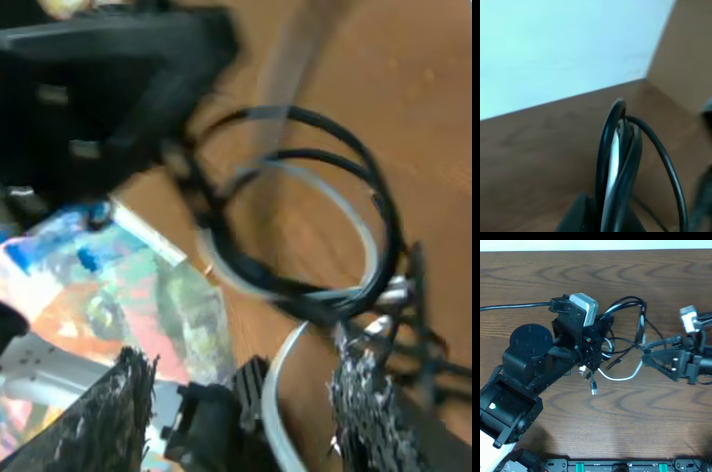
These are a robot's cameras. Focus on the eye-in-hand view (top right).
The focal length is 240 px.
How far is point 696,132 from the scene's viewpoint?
86.3 cm

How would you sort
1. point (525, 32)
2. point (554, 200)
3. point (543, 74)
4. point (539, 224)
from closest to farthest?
point (539, 224)
point (554, 200)
point (525, 32)
point (543, 74)

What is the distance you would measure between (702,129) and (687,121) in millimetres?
63

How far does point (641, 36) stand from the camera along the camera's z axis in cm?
88.4

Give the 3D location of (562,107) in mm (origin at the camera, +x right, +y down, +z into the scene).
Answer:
(-108, -26, 773)

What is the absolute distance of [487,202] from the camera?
479mm

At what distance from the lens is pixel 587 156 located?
642mm

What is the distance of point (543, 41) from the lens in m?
0.62

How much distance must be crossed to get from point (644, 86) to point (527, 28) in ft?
1.96

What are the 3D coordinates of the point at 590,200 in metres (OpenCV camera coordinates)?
(-0.002, 0.030, 0.084)

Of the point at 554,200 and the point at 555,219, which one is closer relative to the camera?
the point at 555,219

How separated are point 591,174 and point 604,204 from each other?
0.54 metres

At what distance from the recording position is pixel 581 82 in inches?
32.37

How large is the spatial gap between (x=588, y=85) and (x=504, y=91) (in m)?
0.31

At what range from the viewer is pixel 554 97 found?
78.0 cm

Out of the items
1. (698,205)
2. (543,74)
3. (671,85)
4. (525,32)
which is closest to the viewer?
(698,205)

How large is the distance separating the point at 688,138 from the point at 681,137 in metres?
0.03

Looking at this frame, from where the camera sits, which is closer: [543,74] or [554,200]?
[554,200]

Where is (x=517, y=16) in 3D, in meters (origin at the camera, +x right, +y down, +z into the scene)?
(-0.176, -0.224, 0.542)

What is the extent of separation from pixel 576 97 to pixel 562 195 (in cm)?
39.0

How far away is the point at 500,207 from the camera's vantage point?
0.48m

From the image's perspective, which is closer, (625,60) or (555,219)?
(555,219)

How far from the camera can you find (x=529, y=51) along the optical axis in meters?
0.61
